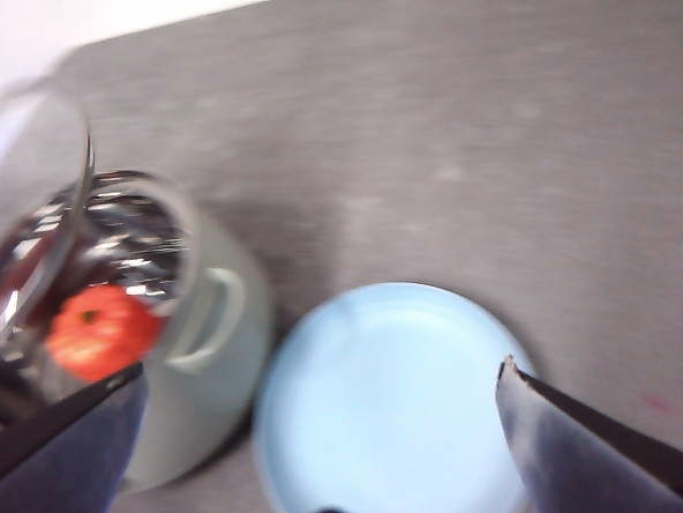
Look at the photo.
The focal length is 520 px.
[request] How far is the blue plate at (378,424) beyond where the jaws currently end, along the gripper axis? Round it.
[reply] 8 inches.
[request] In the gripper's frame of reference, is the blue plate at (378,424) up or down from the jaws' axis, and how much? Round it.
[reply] It's 7 inches down in the gripper's frame.
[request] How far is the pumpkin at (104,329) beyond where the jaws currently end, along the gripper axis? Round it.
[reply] 9 inches.
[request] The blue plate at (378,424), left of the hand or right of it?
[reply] From what I can see, right.
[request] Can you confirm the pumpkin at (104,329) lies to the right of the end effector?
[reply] no
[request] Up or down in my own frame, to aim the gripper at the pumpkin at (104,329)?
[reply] It's down in the gripper's frame.
